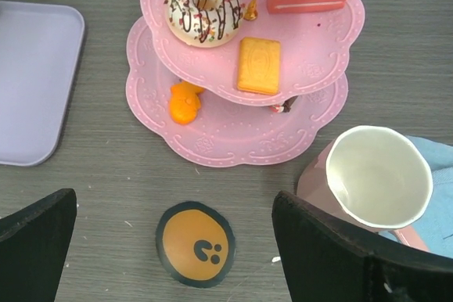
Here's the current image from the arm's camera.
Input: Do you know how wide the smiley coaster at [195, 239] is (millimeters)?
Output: Just about 87 mm.
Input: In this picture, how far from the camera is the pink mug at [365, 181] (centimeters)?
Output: Its depth is about 33.3 cm.
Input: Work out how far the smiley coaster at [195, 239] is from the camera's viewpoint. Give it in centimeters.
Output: Roughly 36.0 cm from the viewpoint.
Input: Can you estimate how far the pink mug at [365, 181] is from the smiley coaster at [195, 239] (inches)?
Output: Roughly 7.1 in.
